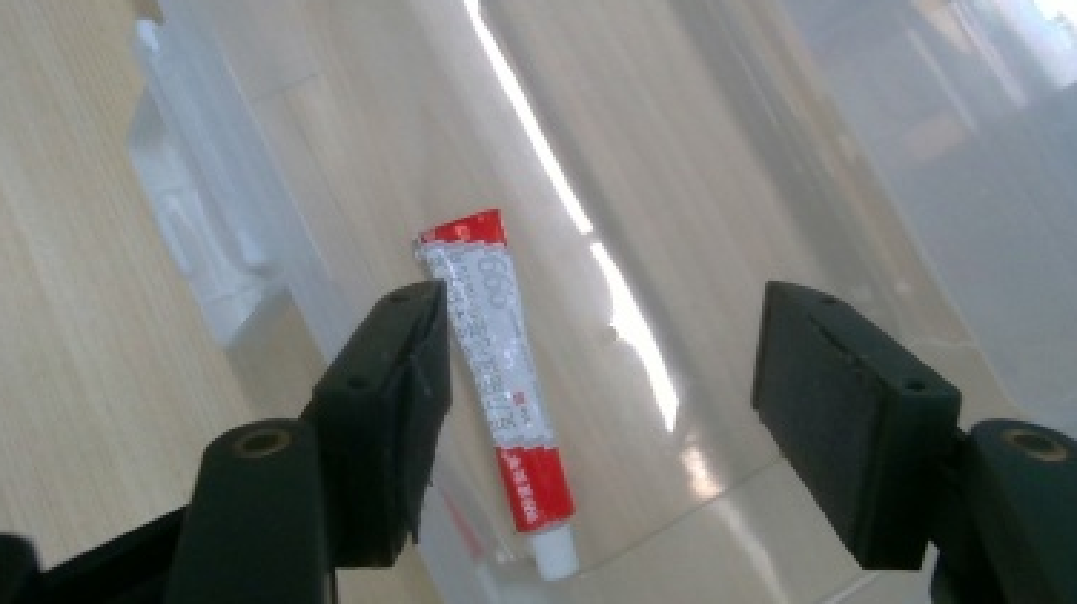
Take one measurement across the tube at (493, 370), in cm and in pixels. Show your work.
Real size ≈ 12.9 cm
Opposite edges: (456, 221), (546, 579)
Size in the image = √((546 - 456)² + (579 - 221)²) = 369 px
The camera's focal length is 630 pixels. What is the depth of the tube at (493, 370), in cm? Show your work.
Distance = focal length · real size / size in the image = 630 · 12.9 / 369 = 22.0 cm
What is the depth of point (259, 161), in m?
0.134
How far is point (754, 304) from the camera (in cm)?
24.2
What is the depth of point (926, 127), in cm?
25.8
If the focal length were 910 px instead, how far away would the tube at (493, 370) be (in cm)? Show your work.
Distance = focal length · real size / size in the image = 910 · 12.9 / 369 = 31.8 cm
